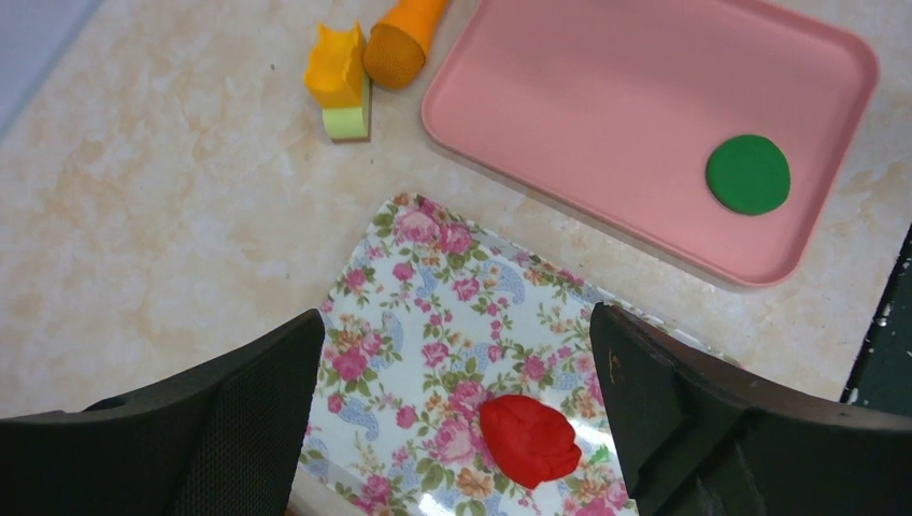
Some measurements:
Query: Swiping the yellow-green block located at (346, 120) toward the gripper: right or left, from the camera's view?
Result: right
Query: Which answer, right or left, is the true side of the gripper where the yellow-orange block located at (333, 75) sits in the camera view?
Result: left
